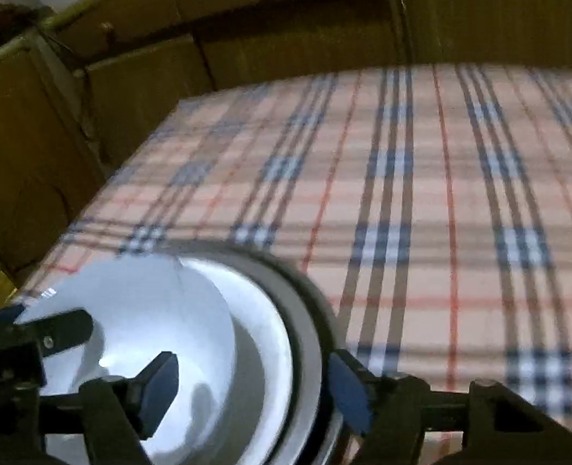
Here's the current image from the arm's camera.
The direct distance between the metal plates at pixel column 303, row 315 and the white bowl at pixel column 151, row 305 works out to 7.5 cm.
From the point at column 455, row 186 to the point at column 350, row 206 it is 8.7 cm.
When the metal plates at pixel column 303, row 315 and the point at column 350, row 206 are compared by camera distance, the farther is the point at column 350, row 206.
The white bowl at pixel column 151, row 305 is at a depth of 19.2 cm.
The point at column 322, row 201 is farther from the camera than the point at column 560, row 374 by 16.0 cm.
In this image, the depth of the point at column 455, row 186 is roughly 30.4 cm.
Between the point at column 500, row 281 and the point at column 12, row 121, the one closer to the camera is the point at column 500, row 281.
